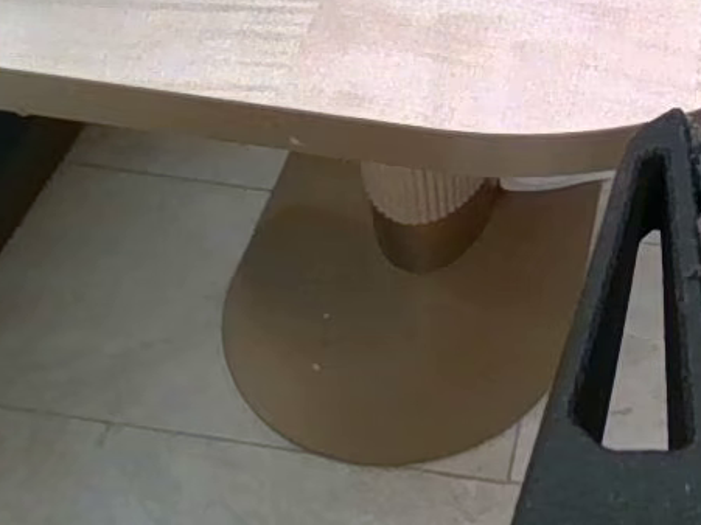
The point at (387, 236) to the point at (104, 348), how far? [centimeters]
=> 32.7 centimeters
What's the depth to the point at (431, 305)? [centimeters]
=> 112.9 centimeters
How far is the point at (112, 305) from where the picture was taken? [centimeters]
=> 122.6 centimeters
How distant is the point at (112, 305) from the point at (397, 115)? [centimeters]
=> 95.0 centimeters
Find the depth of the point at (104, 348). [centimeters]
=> 119.2 centimeters
